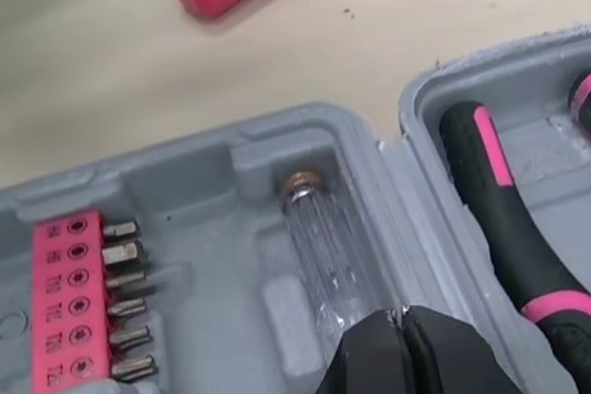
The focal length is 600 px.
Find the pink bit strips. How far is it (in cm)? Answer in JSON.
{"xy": [88, 293], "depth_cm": 13.4}
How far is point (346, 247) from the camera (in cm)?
14.1
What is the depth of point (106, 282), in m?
0.137
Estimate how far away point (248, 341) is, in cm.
13.3
